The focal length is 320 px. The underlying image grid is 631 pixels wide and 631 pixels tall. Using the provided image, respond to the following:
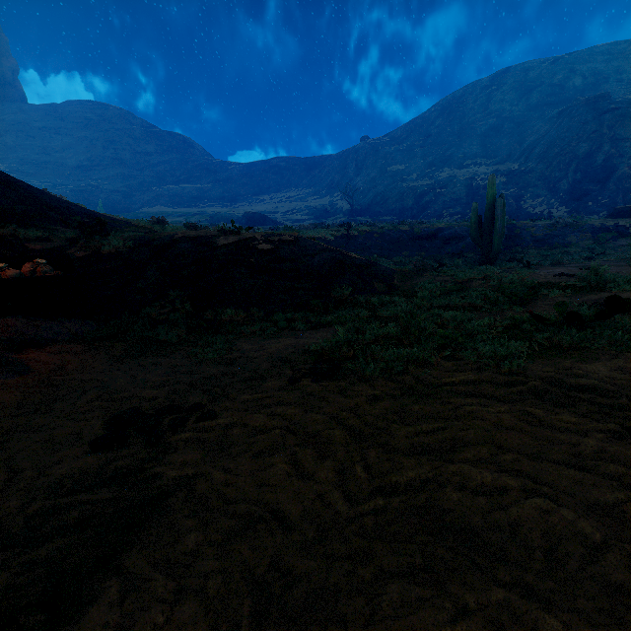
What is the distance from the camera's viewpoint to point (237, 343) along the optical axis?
16.6ft

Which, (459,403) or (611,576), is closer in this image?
(611,576)

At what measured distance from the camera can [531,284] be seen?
7039 mm

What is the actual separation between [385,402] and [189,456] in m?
1.40

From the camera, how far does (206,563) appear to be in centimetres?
116

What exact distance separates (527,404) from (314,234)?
18859 mm

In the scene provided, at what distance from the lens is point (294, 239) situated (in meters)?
9.28

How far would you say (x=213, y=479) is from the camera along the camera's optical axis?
167 cm

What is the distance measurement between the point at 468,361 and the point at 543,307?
3.52 meters

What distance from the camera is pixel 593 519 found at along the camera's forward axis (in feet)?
4.03

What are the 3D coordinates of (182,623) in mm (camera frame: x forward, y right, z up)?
(978, -411, -955)

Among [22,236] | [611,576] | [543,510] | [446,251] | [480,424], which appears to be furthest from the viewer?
[446,251]

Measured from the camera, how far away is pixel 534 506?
1.28 metres

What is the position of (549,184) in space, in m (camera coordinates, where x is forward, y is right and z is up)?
(39.47, 29.29, 16.34)

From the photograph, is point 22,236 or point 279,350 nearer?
point 279,350

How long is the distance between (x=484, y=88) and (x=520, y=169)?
44929mm

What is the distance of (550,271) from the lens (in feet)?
32.3

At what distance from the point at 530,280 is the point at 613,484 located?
23.6 ft

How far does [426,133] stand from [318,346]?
89013 mm

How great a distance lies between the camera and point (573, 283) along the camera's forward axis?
6.64m

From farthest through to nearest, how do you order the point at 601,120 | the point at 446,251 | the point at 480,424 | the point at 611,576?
1. the point at 601,120
2. the point at 446,251
3. the point at 480,424
4. the point at 611,576

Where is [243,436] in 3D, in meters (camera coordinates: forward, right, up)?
(2.11, -0.48, -0.81)

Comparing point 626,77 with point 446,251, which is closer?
point 446,251
